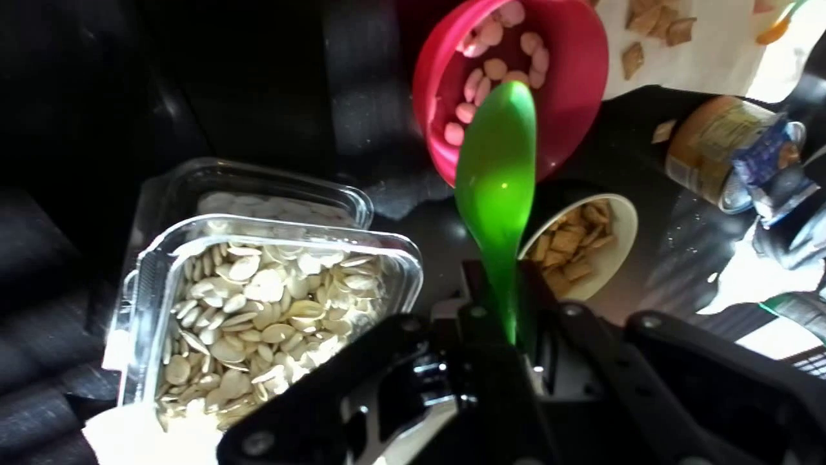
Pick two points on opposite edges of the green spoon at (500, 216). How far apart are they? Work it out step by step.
True span ≈ 2.3 cm
Opposite edges: (460, 216), (529, 216)
Apparent span = 529 - 460 = 69 px
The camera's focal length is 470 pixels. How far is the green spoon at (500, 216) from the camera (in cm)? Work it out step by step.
Distance = focal length · true span / apparent span = 470 · 2.3 / 69 = 15.7 cm
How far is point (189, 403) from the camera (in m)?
0.28
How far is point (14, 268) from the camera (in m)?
0.24
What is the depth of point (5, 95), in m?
0.20
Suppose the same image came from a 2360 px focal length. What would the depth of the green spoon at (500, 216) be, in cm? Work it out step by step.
Distance = focal length · true span / apparent span = 2360 · 2.3 / 69 = 78.7 cm
